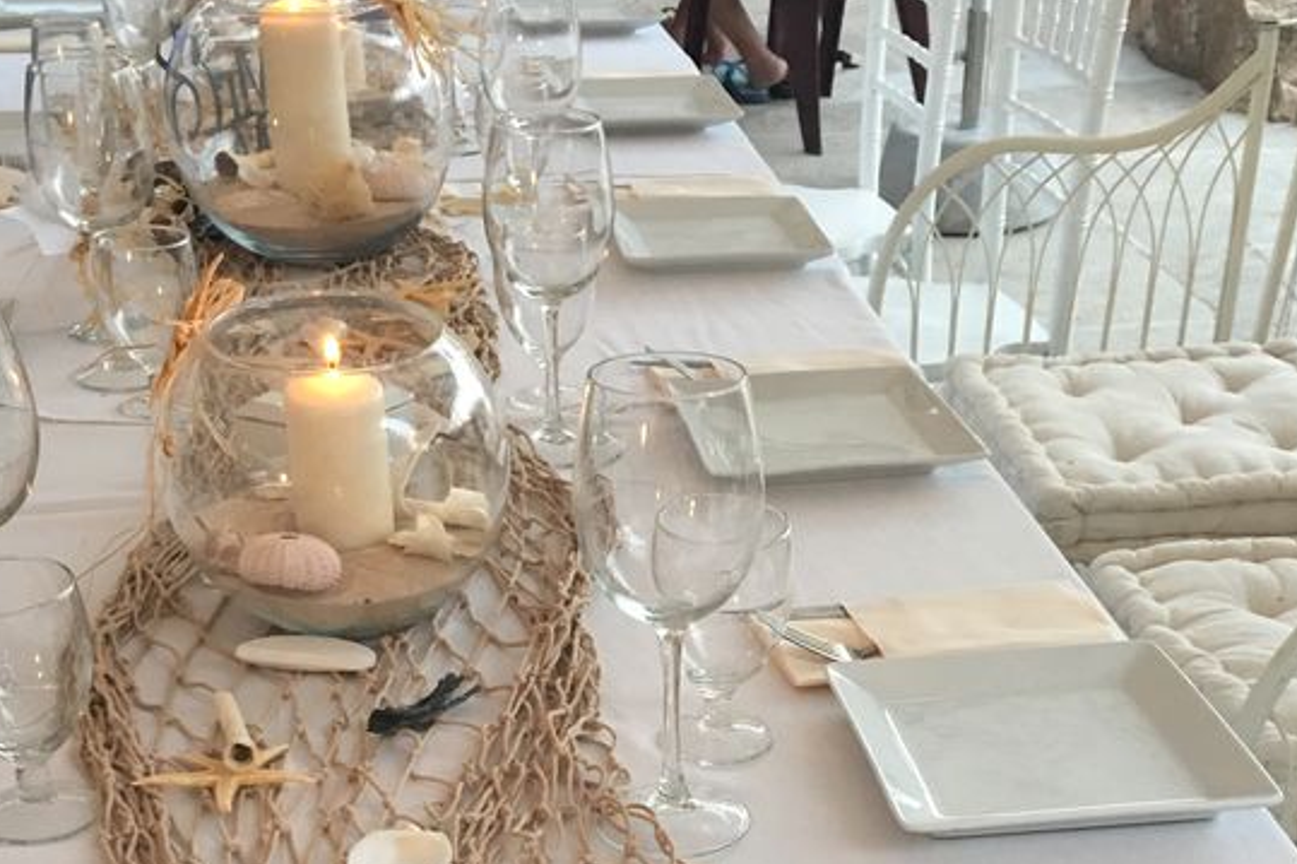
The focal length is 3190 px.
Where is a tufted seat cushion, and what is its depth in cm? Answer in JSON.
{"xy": [1192, 446], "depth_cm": 266.8}
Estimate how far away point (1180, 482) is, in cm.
261.2
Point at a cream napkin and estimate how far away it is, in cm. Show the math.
Position in the image: (951, 626)
Endpoints: (773, 648), (1103, 607)
Apparent span = sqrt((1103 - 773)^2 + (648 - 607)^2) = 333 px
True span ≈ 18.3 cm
Depth = focal length * true span / apparent span = 3190 * 18.3 / 333 = 175.3 cm
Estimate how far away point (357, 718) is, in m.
1.679
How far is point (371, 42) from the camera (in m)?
2.162
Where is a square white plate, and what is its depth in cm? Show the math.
Position in the image: (1045, 742)
Endpoints: (853, 723), (1262, 766)
Apparent span = sqrt((1262 - 853)^2 + (766 - 723)^2) = 411 px
True span ≈ 21.1 cm
Depth = focal length * true span / apparent span = 3190 * 21.1 / 411 = 163.8 cm
